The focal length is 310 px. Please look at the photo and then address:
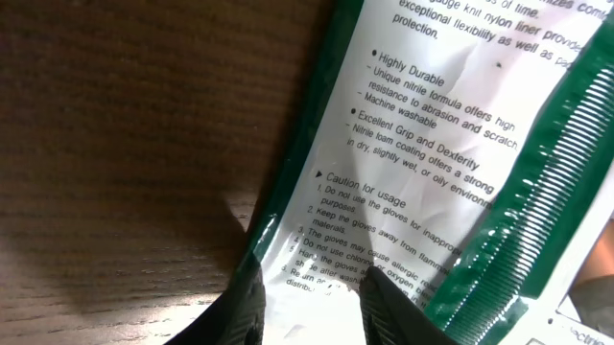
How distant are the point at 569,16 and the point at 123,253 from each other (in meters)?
0.128

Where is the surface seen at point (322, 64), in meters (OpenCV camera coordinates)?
(0.003, -0.028, 0.081)

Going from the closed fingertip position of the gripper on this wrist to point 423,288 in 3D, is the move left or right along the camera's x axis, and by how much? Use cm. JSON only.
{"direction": "right", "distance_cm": 3.7}

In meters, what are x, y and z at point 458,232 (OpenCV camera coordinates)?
(0.045, 0.018, 0.093)

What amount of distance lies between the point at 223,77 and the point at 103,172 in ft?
0.116

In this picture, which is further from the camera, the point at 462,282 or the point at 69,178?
the point at 462,282

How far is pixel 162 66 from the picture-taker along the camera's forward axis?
69 millimetres

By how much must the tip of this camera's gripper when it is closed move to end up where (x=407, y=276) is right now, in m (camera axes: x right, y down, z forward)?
(0.032, -0.001, 0.003)

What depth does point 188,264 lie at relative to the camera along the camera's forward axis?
0.088 meters

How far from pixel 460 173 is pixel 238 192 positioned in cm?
6.3

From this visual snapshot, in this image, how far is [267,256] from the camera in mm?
95

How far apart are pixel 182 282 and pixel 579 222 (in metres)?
0.120

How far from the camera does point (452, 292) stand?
9.9 centimetres

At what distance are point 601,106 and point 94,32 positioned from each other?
12.4 centimetres

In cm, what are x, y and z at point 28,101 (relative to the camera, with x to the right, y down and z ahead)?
(-5.6, -1.4, 6.1)

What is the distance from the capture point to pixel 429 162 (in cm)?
8.8

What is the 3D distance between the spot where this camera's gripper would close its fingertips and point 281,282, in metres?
0.008

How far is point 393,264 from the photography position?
98 mm

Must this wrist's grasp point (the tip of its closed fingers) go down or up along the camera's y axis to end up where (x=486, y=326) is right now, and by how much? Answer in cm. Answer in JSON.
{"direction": "down", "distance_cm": 1.8}

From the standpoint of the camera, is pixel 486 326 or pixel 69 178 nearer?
pixel 69 178

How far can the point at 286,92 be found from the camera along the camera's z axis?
8.3cm

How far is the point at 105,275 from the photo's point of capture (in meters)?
0.079

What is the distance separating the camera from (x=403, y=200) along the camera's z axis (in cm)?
9.1

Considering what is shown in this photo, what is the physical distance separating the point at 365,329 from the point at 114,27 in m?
0.096

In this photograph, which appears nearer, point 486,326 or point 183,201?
point 183,201
